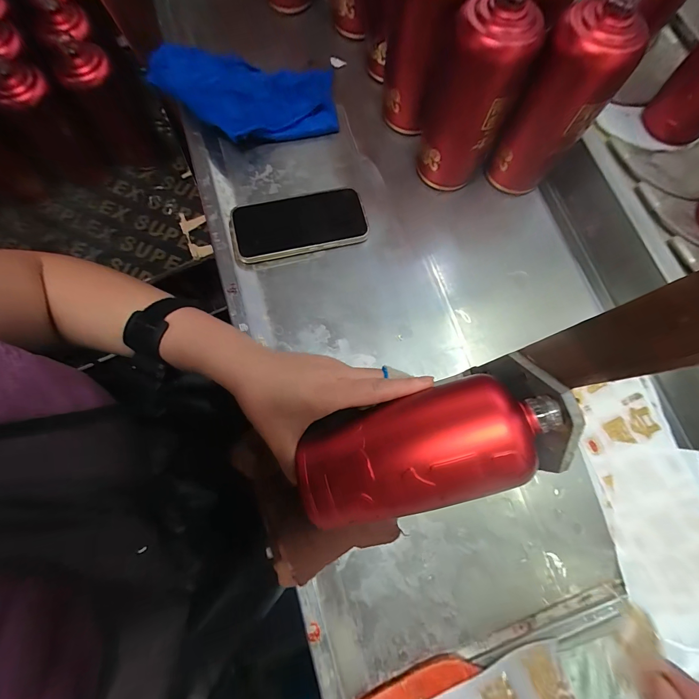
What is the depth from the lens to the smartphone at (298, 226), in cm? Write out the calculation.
Edges: (232, 237), (364, 214)
Real span parallel to the image plane ≈ 16.3 cm
Span in pixels = √((364 - 232)² + (237 - 214)²) = 134 px
Focal length ≈ 330 px
Depth = focal length × real span / span in pixels = 330 × 16.3 / 134 = 40.1 cm
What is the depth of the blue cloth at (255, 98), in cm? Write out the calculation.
Edges: (148, 81), (337, 113)
Real span parallel to the image plane ≈ 24.6 cm
Span in pixels = √((337 - 148)² + (113 - 81)²) = 192 px
Depth = focal length × real span / span in pixels = 330 × 24.6 / 192 = 42.3 cm
